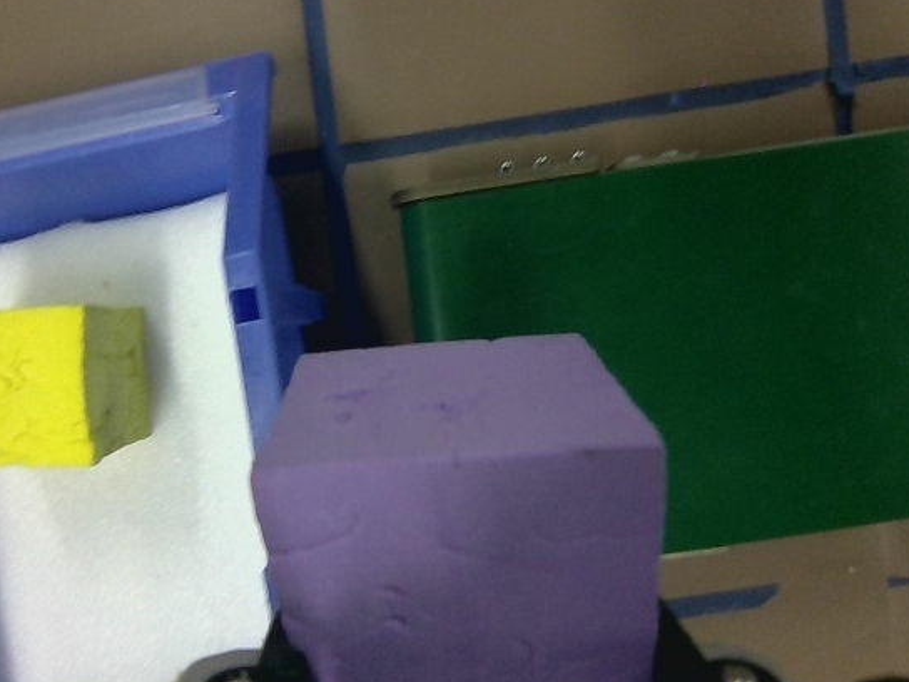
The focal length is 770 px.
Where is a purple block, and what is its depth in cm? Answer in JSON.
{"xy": [462, 493], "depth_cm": 10.5}
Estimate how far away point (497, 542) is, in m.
0.107
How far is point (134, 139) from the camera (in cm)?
30.7
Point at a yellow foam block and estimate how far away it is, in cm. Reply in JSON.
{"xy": [42, 385], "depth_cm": 28.8}
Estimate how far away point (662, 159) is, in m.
0.298
